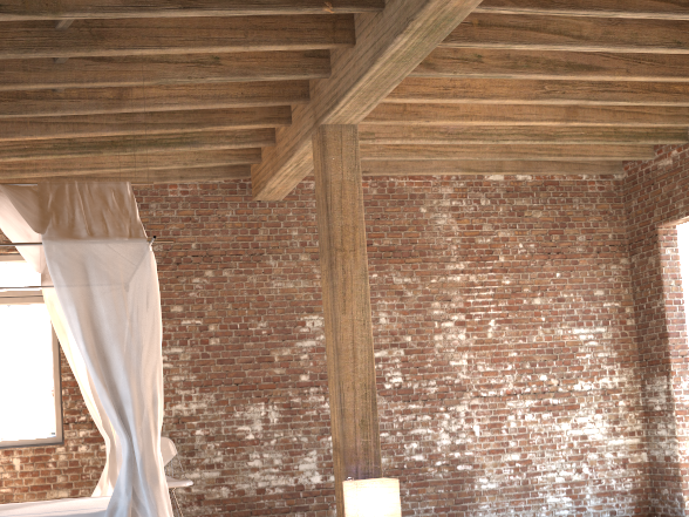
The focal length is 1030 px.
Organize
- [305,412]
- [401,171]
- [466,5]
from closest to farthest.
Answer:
[466,5] < [305,412] < [401,171]

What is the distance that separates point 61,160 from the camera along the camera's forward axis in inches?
359

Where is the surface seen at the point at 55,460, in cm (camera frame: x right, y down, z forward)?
(-264, 185, 928)

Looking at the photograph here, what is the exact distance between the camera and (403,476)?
10199 millimetres

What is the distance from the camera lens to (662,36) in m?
7.59

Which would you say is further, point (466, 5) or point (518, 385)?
point (518, 385)

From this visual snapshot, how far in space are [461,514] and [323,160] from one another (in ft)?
14.4

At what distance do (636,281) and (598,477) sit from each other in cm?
212

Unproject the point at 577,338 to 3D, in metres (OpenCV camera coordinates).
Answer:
(2.46, 0.85, 11.01)

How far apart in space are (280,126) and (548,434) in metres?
4.50

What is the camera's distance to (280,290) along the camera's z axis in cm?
1016

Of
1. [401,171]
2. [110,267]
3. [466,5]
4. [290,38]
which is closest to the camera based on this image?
[466,5]

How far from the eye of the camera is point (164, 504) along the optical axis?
6084 millimetres

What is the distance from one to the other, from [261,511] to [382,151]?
3632 millimetres

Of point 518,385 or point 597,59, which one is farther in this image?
point 518,385

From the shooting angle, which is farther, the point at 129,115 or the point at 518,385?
the point at 518,385

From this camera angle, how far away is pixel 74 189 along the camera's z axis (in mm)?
6983

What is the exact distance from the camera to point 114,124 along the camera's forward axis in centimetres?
813

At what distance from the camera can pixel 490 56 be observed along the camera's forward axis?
7844 millimetres

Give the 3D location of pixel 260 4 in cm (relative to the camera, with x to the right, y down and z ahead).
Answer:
(-50, -147, 612)

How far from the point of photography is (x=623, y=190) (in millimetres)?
11436

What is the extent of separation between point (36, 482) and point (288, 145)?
150 inches

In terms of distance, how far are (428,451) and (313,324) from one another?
174 centimetres
